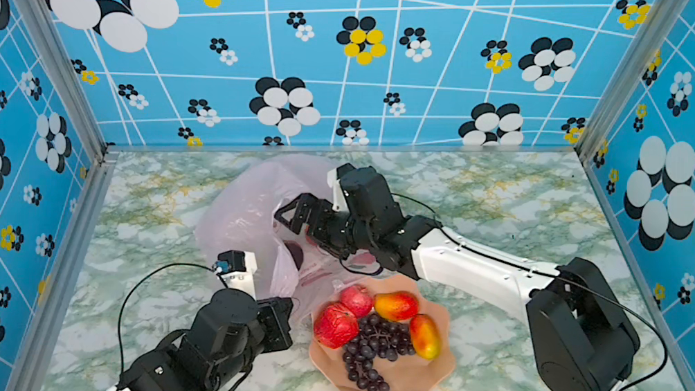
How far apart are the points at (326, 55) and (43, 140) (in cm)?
61.3
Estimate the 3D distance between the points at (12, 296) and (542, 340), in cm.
89.0
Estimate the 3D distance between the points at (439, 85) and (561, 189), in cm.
36.4
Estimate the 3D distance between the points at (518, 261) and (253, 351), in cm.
34.2
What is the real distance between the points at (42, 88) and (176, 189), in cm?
33.7
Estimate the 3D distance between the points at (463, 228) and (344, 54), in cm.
44.9
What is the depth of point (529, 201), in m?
1.13
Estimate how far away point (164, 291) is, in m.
0.99
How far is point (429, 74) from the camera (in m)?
1.11
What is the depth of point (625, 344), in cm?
52.3
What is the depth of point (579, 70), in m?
1.09
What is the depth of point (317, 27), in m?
1.03
